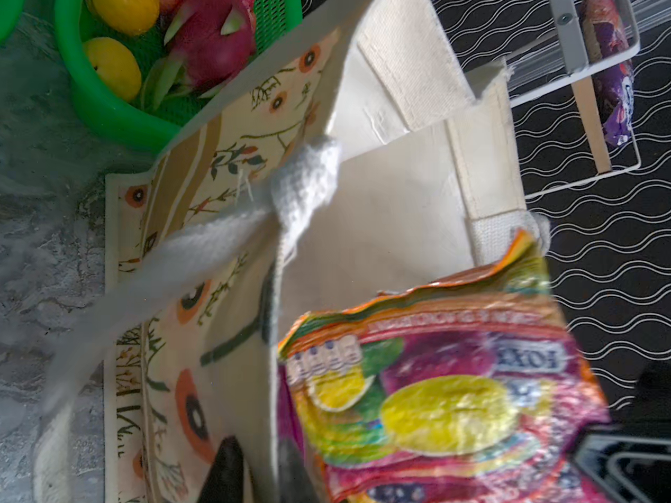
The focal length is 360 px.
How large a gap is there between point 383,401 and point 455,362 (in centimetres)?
3.4

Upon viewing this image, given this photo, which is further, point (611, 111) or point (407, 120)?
point (611, 111)

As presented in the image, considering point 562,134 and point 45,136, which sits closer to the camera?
point 45,136

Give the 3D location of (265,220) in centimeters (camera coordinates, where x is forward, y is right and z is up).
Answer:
(8.4, -1.7, 0.7)

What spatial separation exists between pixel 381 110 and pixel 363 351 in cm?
10.8

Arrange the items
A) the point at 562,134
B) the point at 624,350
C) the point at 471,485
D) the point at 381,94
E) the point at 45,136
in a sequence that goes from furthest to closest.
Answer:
the point at 562,134 > the point at 624,350 > the point at 45,136 > the point at 381,94 > the point at 471,485

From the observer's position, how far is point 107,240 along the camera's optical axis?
292 millimetres

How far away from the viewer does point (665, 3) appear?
0.74 m

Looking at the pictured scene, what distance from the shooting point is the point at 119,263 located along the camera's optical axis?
0.30 meters

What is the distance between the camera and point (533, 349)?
0.16 metres

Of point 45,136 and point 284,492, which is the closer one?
point 284,492

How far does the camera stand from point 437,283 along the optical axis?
0.18m

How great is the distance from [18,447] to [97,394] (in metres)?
0.06

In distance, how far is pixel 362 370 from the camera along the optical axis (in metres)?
0.16

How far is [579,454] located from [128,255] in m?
0.33

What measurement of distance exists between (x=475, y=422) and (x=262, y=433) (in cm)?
11.0

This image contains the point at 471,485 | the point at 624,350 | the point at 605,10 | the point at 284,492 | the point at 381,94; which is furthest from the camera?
the point at 624,350

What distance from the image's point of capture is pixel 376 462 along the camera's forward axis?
0.485 feet

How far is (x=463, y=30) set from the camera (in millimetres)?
742

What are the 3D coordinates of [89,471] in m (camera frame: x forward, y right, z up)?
(0.250, -0.198, -0.167)

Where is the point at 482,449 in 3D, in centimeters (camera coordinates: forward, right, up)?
(15.5, 5.6, -7.3)

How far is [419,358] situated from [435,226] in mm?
107

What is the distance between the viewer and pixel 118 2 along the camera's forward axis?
28.8 cm
